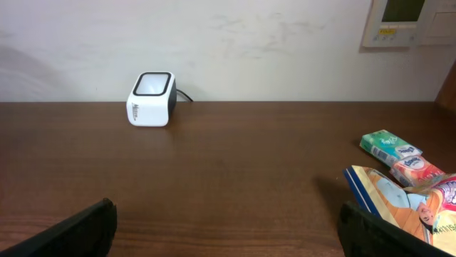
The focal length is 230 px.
How far ahead of your fingertips is the barcode, counting only the way the gripper faces? A rough figure will do. Spell it out. twenty-seven centimetres
In the left-right direction, how far is the barcode from the fingers? A rough figure will do. Spell it out. right: twenty-six centimetres
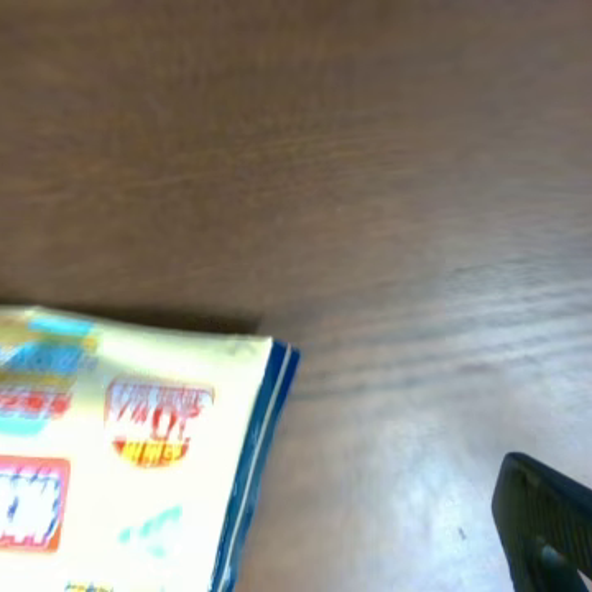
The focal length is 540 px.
How far ahead of your fingertips is the packet, counting only the way the gripper faces? A rough figure will do. Spell it out. eight centimetres
In the left-right direction, how far is the packet from the fingers? A rough figure will do. Spell it out. left: five centimetres
